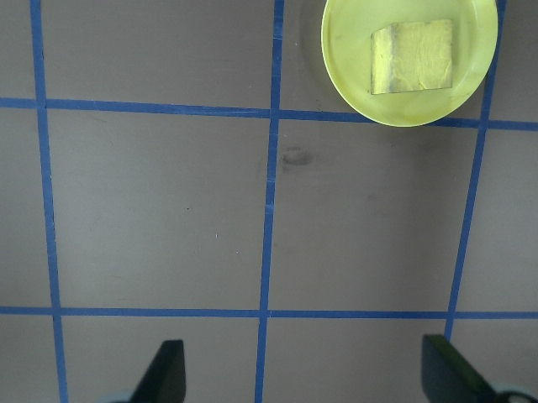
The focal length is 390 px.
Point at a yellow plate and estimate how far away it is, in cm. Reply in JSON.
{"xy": [350, 80], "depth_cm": 41.4}
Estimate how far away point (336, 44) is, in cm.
40.6
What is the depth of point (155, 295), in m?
0.461
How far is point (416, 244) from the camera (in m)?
0.468
